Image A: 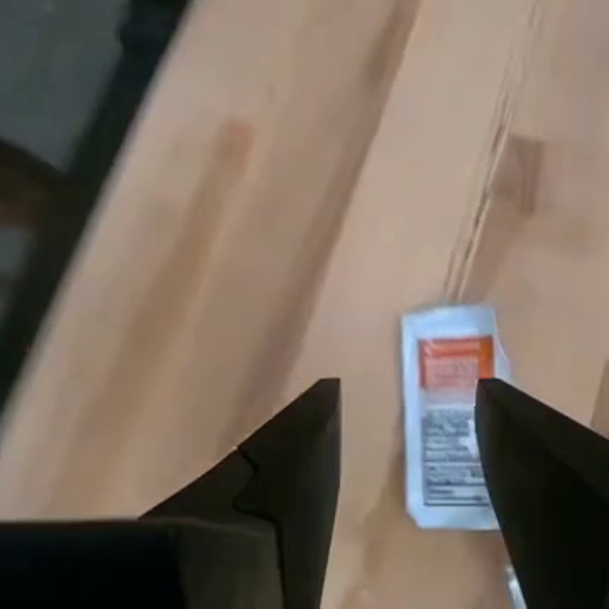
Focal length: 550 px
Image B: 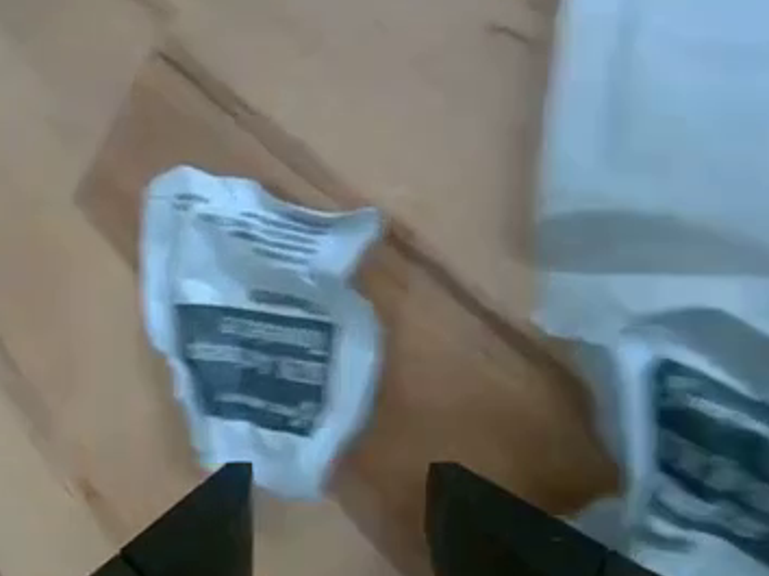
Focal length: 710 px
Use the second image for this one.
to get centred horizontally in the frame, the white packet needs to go right.
